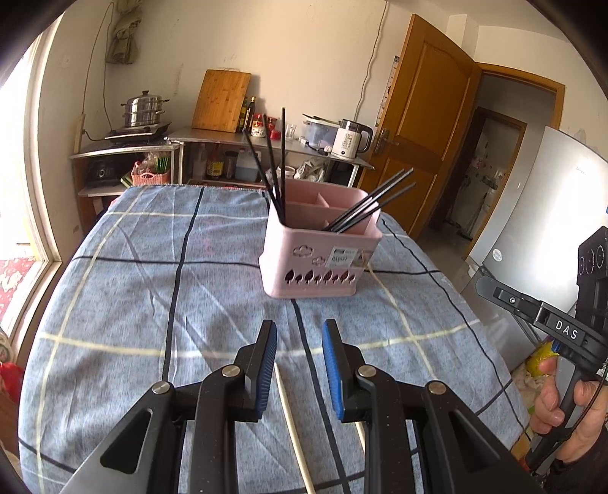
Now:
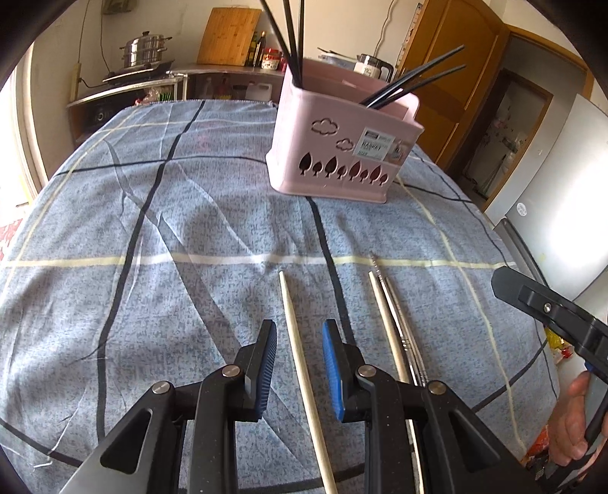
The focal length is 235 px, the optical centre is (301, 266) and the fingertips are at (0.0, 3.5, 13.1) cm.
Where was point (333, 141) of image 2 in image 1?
[310, 260]
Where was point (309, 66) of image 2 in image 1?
[291, 188]
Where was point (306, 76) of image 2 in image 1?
[289, 205]
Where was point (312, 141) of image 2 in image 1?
[293, 262]
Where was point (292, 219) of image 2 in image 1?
[281, 321]
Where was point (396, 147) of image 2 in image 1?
[360, 255]
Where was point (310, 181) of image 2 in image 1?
[294, 287]
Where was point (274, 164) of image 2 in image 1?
[266, 272]
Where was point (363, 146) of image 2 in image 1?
[332, 259]
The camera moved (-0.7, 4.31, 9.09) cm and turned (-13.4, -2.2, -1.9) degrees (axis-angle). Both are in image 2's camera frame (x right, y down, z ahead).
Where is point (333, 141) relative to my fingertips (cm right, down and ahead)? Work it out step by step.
Match in image 1: (310, 260)
Lens distortion: too large to triangulate
Estimated depth ≈ 20.0 cm
Right of the camera ≈ 3.1 cm
Down from the camera ≈ -11.9 cm
From the fingertips = (right, down, depth) - fingertips = (3.1, -11.9, 20.0) - (0.0, 3.5, 13.1) = (3.1, -15.4, 6.9) cm
Would closing now pinch that exact spot? no
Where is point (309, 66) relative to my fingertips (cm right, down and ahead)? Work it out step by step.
Match in image 1: (291, 188)
Lens distortion: too large to triangulate
Estimated depth ≈ 19.3 cm
Right of the camera ≈ 0.9 cm
Down from the camera ≈ -22.6 cm
From the fingertips = (right, down, depth) - fingertips = (0.9, -22.6, 19.3) - (0.0, 3.5, 13.1) = (0.9, -26.1, 6.2) cm
Would closing now pinch that exact spot? no
